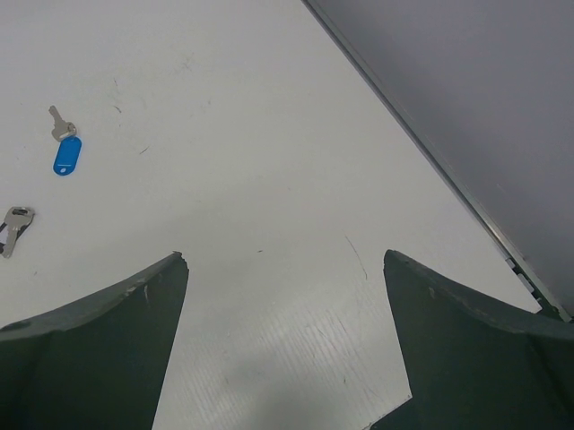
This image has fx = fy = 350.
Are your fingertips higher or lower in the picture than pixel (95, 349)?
Higher
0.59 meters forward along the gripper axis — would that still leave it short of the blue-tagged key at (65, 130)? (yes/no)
No
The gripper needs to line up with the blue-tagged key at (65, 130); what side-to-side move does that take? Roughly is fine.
0.25 meters to the left
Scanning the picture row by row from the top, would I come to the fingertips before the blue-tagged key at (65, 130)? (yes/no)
No
